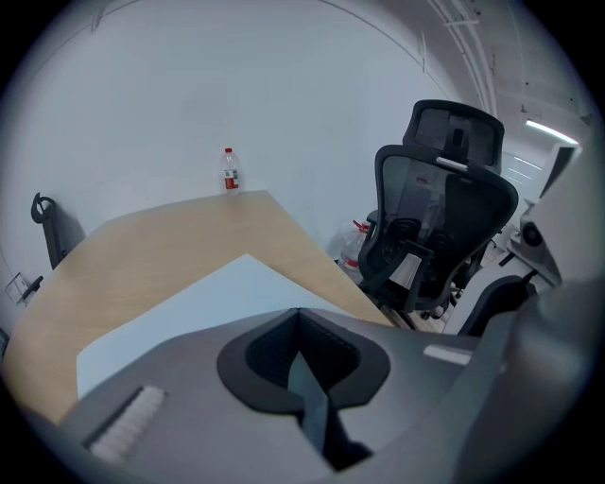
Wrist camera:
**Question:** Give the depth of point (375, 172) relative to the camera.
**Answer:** 50.2 centimeters or so.

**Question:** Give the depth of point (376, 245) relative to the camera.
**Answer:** 65.3 centimeters or so.

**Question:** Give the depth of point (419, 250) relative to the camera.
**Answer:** 44.2 centimeters or so.

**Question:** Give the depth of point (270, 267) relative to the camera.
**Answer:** 25.0 centimeters or so.

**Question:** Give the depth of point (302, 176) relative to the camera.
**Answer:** 82.1 centimeters or so.

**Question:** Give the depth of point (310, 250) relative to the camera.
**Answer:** 29.2 centimeters or so.

